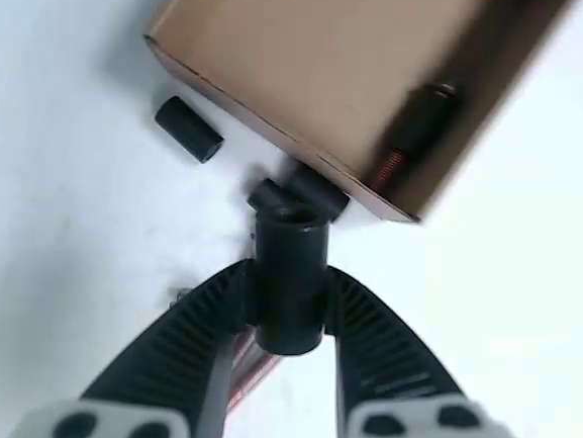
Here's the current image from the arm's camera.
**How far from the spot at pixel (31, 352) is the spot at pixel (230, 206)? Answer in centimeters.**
13.0 cm

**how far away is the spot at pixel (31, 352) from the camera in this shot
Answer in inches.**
9.7 in

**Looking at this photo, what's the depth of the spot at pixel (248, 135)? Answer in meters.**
0.245 m

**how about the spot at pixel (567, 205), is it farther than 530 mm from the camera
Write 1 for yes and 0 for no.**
0

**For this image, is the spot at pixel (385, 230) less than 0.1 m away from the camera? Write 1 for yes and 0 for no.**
0

